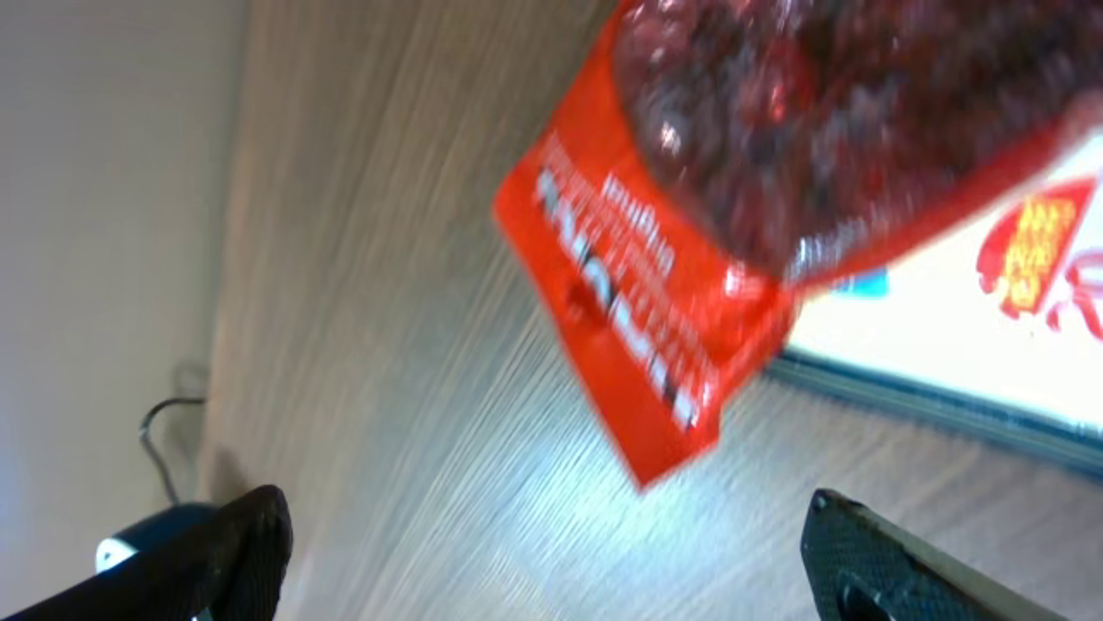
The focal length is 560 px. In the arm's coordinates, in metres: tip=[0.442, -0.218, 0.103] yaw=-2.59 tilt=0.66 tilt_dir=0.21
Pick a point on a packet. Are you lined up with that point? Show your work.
Packet: pixel (783, 135)
Going straight down, the gripper lands at: (694, 398)
Gap right in the image ≈ 0.020 m
Gap up in the image ≈ 0.064 m
Image right, in the arm's axes = (cos(yaw), sin(yaw)) = (cos(-2.59), sin(-2.59)) = (-0.852, -0.524)
Image up, in the arm's axes = (-sin(yaw), cos(yaw)) = (0.524, -0.852)
Move = gap right * image right + gap up * image up = 0.020 * (-0.852, -0.524) + 0.064 * (0.524, -0.852) = (0.016, -0.065) m
New position = tip + move = (0.442, -0.218) + (0.016, -0.065) = (0.458, -0.283) m
Distance to move = sqrt(0.016^2 + (-0.065)^2) = 0.067 m
Lined up (within 0.02 m)? 0.067 >= 0.02, so no
